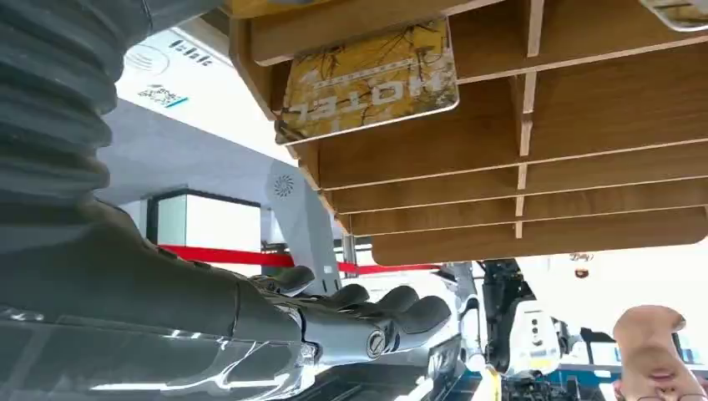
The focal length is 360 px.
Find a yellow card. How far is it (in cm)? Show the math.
Pixel: (368, 79)
Edges: (282, 100), (454, 61)
Apparent size = √((454 - 282)² + (100 - 61)²) = 176 px
Real size ≈ 5.5 cm
Distance = focal length · real size / apparent size = 360 · 5.5 / 176 = 11.2 cm
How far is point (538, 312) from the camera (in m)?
1.795
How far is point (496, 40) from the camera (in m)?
0.127
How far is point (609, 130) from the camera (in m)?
0.153
